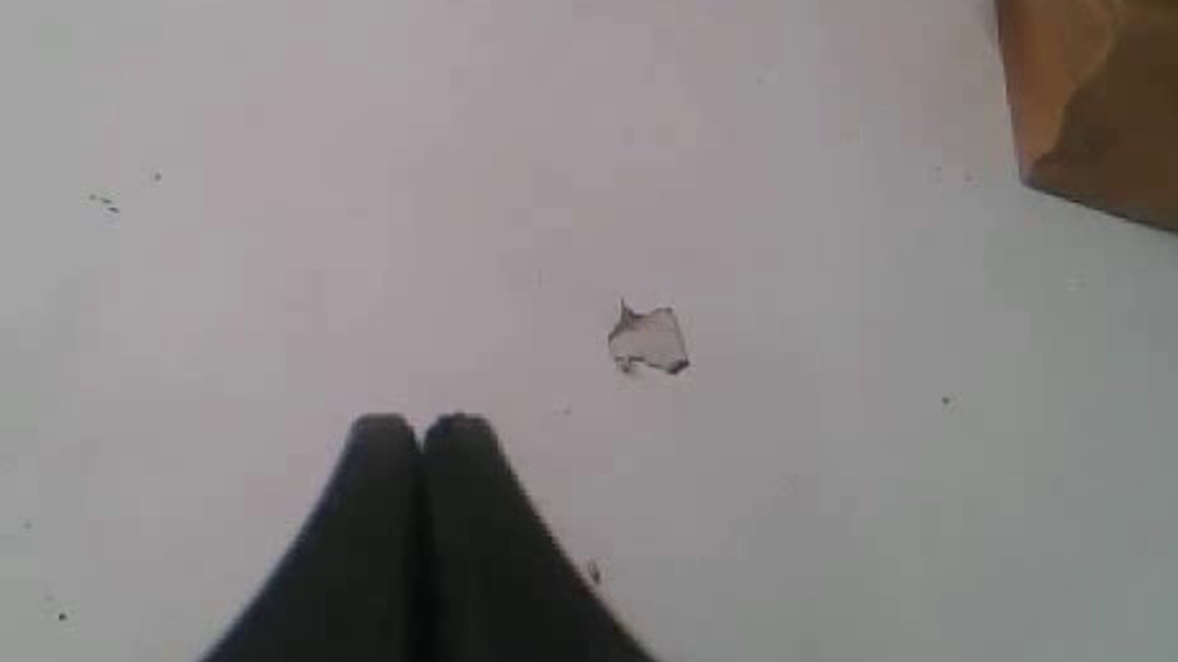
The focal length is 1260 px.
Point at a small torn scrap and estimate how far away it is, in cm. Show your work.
Location: (645, 337)
Opposite edges: (609, 335), (681, 339)
Size in the image = √((681 − 609)² + (339 − 335)²) = 72 px
True size ≈ 1.9 cm
Distance = focal length × true size ÷ size in the image = 1260 × 1.9 ÷ 72 = 33.2 cm
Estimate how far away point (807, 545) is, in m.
0.283
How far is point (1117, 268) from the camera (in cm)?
37.5
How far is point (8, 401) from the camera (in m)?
0.274
